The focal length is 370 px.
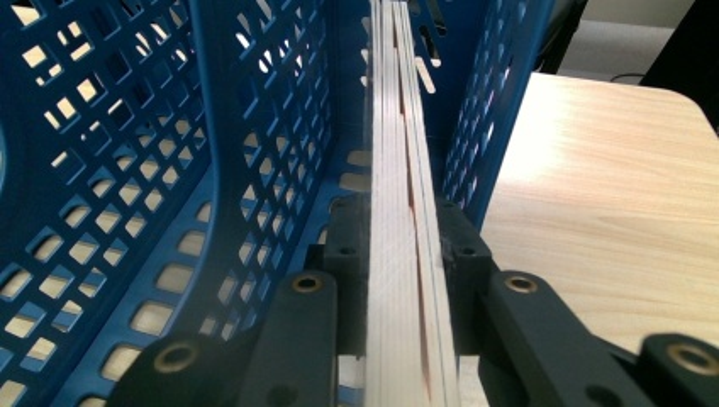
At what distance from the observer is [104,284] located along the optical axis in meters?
0.19

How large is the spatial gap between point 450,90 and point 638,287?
0.16 m

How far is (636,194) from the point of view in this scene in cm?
25.9

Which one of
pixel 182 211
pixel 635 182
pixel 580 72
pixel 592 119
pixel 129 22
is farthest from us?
pixel 580 72

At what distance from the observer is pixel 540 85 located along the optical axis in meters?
0.34

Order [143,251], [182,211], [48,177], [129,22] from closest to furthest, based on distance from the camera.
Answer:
[48,177]
[129,22]
[143,251]
[182,211]

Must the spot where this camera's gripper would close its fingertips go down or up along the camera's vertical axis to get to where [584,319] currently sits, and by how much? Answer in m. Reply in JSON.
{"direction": "down", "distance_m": 0.058}

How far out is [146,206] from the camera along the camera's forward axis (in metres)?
0.21

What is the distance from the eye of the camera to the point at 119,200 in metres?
0.19

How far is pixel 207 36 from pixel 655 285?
26.3 cm

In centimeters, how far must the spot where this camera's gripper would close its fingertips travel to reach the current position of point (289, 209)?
10.1

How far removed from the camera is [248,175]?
138 millimetres

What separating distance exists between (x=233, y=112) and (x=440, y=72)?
15.6cm

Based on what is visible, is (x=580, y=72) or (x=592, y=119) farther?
(x=580, y=72)

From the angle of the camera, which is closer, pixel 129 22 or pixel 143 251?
pixel 129 22

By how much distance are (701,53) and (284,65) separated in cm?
124.6

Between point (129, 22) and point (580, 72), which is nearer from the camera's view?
point (129, 22)

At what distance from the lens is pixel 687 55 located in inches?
38.14

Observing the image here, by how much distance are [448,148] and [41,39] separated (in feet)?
0.71

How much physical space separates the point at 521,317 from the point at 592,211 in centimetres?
23.2

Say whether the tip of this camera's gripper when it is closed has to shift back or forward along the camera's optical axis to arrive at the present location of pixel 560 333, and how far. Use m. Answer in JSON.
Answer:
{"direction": "back", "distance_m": 0.055}

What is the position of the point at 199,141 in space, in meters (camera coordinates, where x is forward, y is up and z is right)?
(0.256, 0.043, -0.111)

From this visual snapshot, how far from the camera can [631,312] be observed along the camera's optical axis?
0.21 meters

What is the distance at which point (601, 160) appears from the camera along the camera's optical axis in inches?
11.05

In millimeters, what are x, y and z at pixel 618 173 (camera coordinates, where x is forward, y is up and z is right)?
(272, 22, 192)

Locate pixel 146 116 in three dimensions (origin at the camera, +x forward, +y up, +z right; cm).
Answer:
(19.8, 4.7, -11.5)

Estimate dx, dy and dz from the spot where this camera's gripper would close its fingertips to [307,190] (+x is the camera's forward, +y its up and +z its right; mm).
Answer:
(114, 14, -40)
